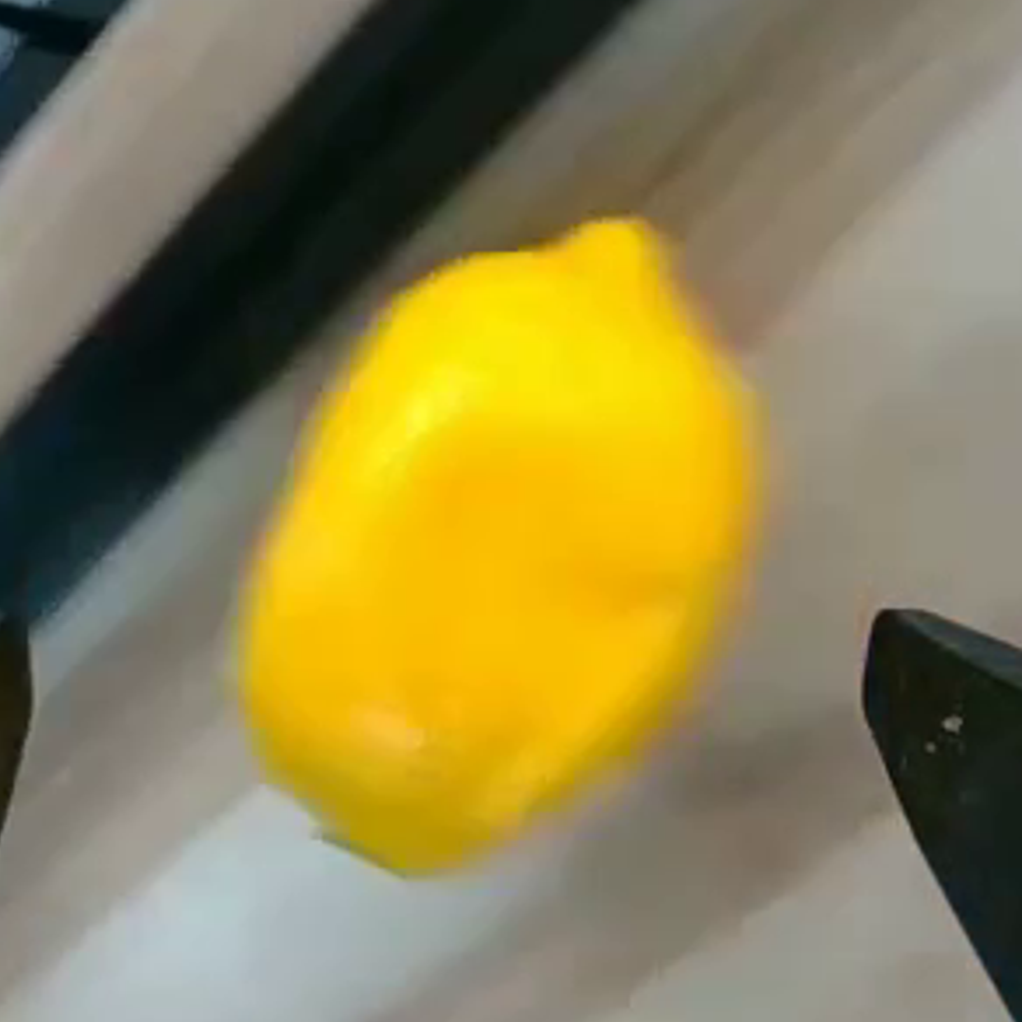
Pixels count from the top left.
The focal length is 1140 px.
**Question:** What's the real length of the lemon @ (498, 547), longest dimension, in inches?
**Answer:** 2.9

